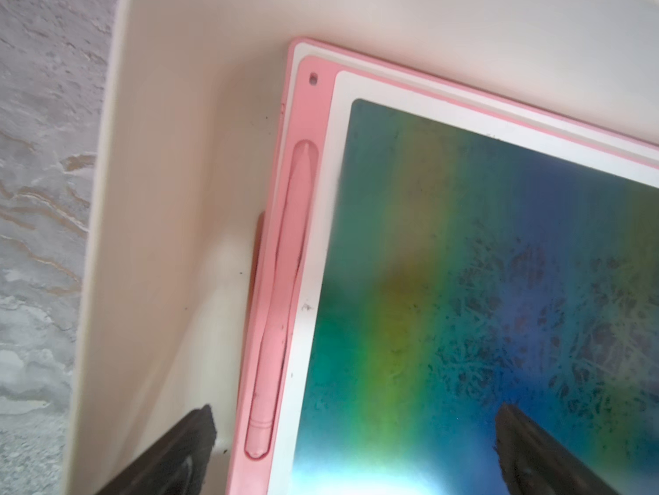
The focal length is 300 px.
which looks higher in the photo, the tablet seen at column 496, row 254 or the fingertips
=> the tablet seen at column 496, row 254
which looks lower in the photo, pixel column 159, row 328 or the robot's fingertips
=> the robot's fingertips
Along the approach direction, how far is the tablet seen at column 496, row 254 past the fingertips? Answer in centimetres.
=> 6.5
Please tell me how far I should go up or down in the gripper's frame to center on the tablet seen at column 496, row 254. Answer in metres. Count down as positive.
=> -0.023
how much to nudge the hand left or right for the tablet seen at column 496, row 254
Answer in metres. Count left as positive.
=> -0.069
